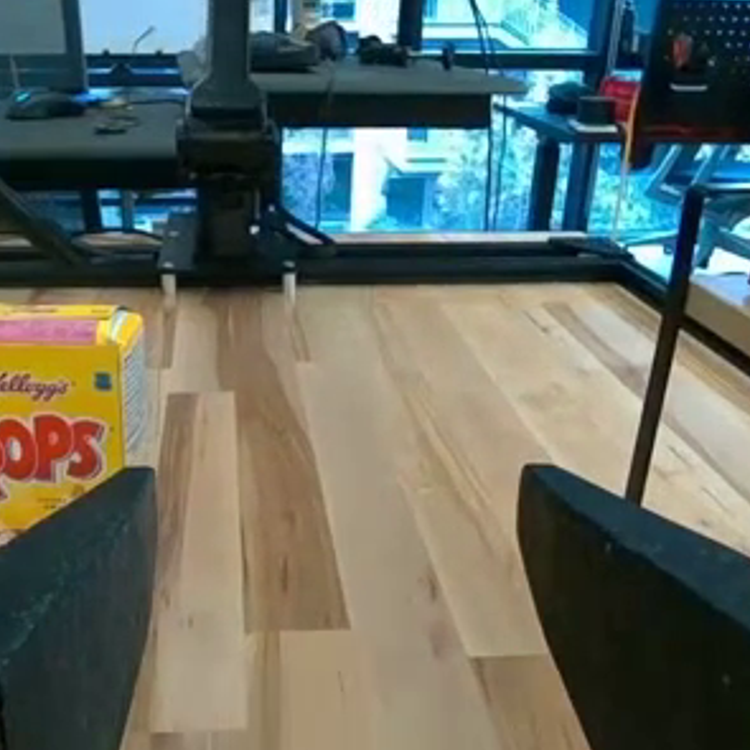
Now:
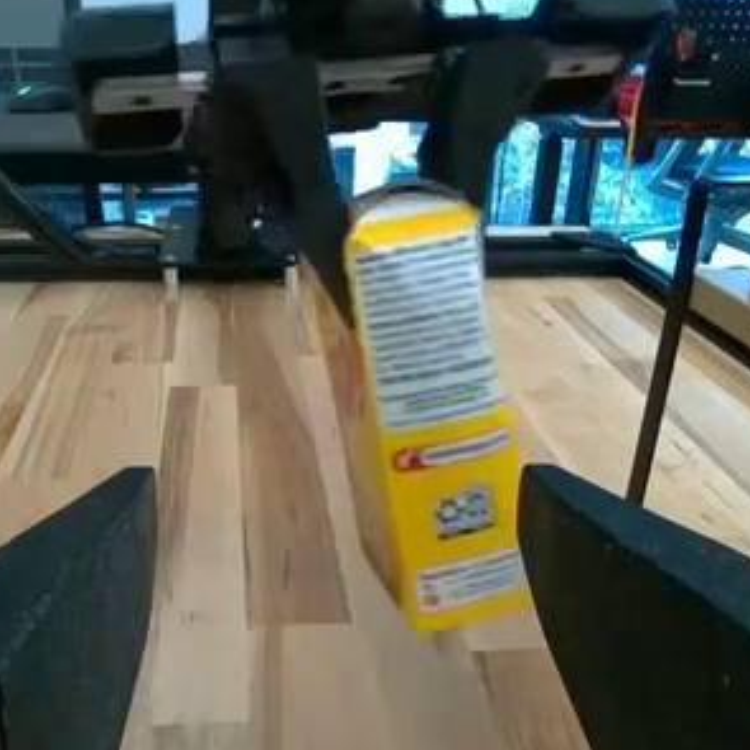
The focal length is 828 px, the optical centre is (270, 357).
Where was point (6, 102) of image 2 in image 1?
[4, 109]
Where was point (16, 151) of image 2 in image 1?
[14, 157]
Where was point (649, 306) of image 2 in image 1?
[646, 311]
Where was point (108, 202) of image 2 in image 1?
[106, 208]
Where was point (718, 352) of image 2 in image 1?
[714, 357]
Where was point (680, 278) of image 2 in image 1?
[675, 284]
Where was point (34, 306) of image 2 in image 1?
[32, 312]
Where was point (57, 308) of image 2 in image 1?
[55, 314]
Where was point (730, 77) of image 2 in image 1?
[727, 82]
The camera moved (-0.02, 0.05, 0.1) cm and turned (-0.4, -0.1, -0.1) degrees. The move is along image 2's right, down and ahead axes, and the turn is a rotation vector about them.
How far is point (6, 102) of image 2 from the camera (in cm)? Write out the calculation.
Same point in image 1: (4, 109)
Lens distortion: small
Corrected for the turn = (4, 109) rotated by (0.4, 0.1, 0.1) degrees = (5, 102)
Disparity in x = 5 - 6 = -1 px, too small to triangulate
Depth by eye ~ 133.3 cm
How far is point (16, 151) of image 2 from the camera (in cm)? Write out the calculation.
Same point in image 1: (14, 157)
Lens distortion: small
Corrected for the turn = (14, 157) rotated by (0.4, 0.1, 0.1) degrees = (15, 151)
Disparity in x = 15 - 16 = -1 px, too small to triangulate
Depth by eye ~ 107.2 cm
